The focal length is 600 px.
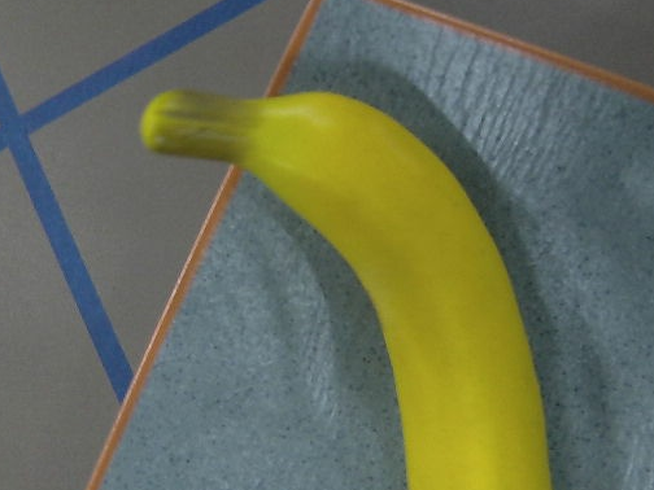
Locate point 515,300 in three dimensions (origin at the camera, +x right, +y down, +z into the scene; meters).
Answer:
(0.059, 0.017, 0.186)

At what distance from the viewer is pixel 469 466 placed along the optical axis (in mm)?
164

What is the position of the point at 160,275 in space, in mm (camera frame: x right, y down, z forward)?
(-70, 13, 258)

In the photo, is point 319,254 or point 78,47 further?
point 78,47

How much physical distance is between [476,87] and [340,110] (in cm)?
4.6

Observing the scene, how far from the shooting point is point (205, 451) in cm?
19.0

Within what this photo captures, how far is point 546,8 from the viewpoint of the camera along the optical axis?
0.245m

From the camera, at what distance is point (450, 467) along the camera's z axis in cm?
16.6

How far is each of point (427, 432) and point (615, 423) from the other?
0.058 meters

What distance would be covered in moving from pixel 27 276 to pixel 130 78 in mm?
97

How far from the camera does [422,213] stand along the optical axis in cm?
16.9

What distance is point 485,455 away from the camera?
0.164 m

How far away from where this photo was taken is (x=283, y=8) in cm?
26.5

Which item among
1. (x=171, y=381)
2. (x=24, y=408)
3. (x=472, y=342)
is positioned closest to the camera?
(x=472, y=342)

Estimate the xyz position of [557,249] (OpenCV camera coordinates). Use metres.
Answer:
(0.072, 0.001, 0.184)

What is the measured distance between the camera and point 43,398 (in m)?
0.260

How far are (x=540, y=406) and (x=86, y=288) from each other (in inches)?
7.51

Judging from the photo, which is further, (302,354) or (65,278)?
(65,278)

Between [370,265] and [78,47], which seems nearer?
[370,265]

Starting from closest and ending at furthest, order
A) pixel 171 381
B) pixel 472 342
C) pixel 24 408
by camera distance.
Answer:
pixel 472 342
pixel 171 381
pixel 24 408

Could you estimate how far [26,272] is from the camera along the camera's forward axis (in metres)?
0.269

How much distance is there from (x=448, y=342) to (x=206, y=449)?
0.275 feet

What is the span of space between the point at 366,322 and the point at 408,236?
0.124 ft
